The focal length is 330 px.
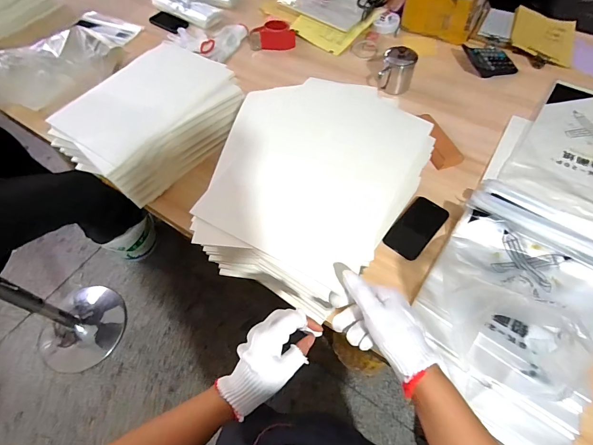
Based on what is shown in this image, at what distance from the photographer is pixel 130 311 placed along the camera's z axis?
5.034 ft

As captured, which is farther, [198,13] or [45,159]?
[45,159]

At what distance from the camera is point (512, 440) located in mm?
509

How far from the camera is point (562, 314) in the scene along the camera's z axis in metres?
0.400

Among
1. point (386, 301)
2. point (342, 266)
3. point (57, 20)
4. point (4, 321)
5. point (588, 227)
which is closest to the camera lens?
point (386, 301)

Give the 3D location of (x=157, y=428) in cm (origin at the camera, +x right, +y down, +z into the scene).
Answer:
(-15.4, 22.8, 36.5)

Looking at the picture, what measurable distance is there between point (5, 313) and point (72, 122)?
133.3 cm

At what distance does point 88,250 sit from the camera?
1726 millimetres

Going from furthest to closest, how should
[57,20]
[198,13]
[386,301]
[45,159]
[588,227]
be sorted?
1. [45,159]
2. [57,20]
3. [198,13]
4. [588,227]
5. [386,301]

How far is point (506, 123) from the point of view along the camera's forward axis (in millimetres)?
872

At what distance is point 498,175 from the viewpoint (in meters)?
0.778

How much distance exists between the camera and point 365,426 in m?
1.272

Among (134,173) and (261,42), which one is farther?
(261,42)

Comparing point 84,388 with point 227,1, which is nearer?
point 227,1

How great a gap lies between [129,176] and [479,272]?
738 millimetres

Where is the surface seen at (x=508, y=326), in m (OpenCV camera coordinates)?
(0.385, 0.190, 0.599)

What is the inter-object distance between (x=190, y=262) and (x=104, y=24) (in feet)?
3.392

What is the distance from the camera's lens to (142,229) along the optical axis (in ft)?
5.130

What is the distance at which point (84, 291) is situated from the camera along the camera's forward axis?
5.399 feet

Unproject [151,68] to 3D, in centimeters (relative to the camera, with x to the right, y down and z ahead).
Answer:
(-38.7, -40.9, 88.0)

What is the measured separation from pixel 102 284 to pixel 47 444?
68.1 centimetres

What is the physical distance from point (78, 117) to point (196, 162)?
0.943 ft

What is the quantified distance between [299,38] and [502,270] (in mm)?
928
